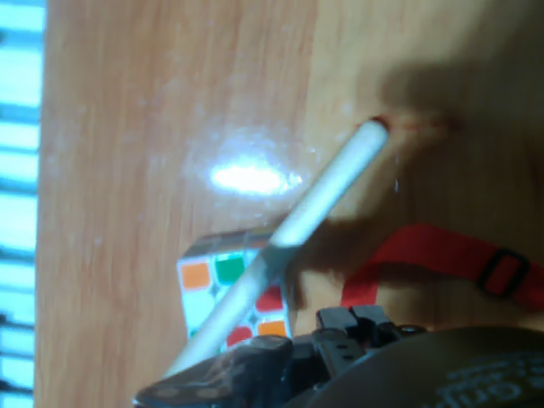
Prompt: The spot at (68, 231) is less than 60cm from camera, true? Yes or no?
Response: yes

Prompt: Compute the depth of the spot at (500, 62) in camera coordinates. Use cm.
Response: 29.7

Prompt: Estimate the distance that separates the spot at (100, 334) and the spot at (68, 231). Use cm.
Response: 7.1

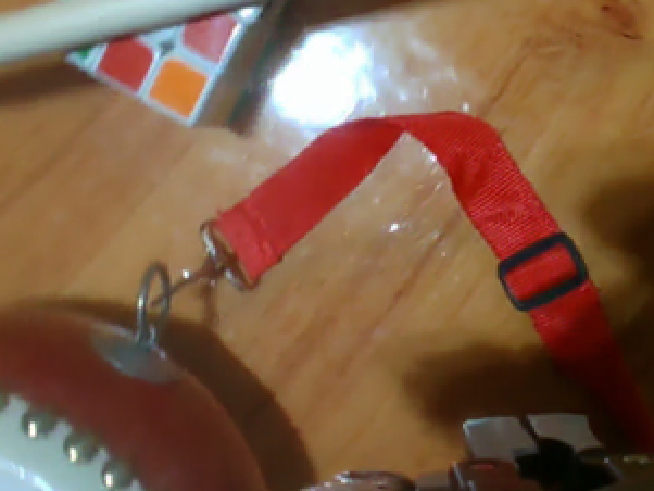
Prompt: The spot at (403, 142) is less than 20cm from camera, true? Yes or no?
Response: no

Prompt: Compute the depth of the spot at (148, 40) in camera coordinates. Use cm.
Response: 30.2

Prompt: Estimate the distance that separates the spot at (563, 257) and the spot at (403, 142). Use cm.
Response: 7.0

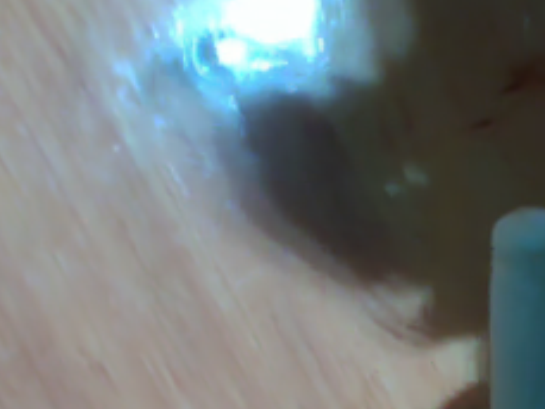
Prompt: The spot at (205, 215) is less than 21cm from camera, true? Yes or no?
Response: no

Prompt: Compute the depth of the spot at (441, 398) in camera coordinates. Use cm.
Response: 27.7

Prompt: Estimate the distance that separates the spot at (305, 241) and the spot at (412, 136). Use cm.
Response: 3.7

